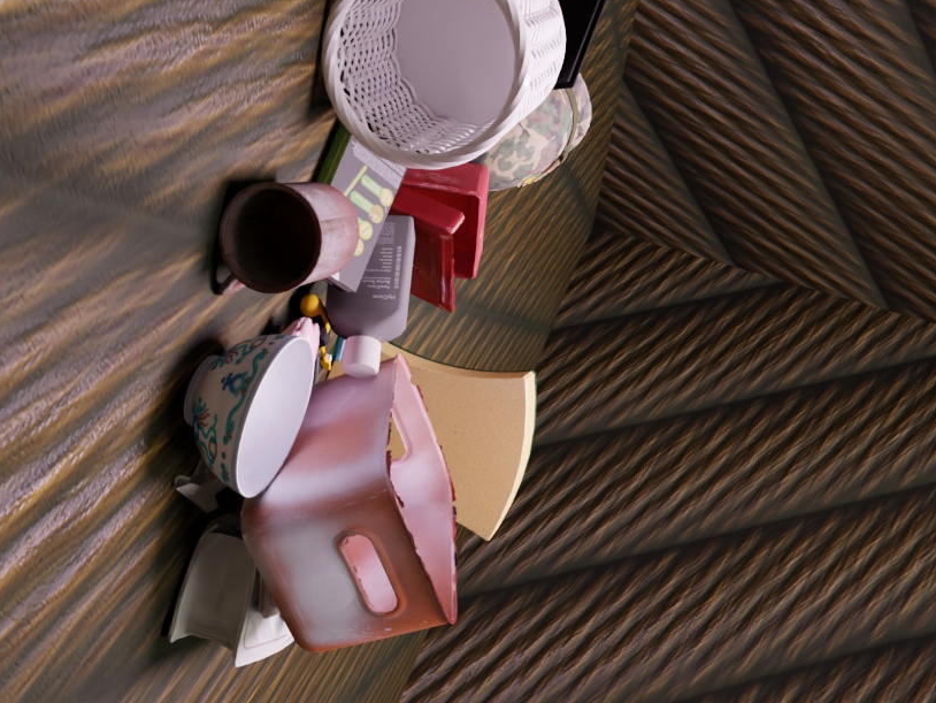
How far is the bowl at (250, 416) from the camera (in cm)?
91.2
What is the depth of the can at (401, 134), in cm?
113.7
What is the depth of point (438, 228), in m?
1.177
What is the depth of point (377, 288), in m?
1.059
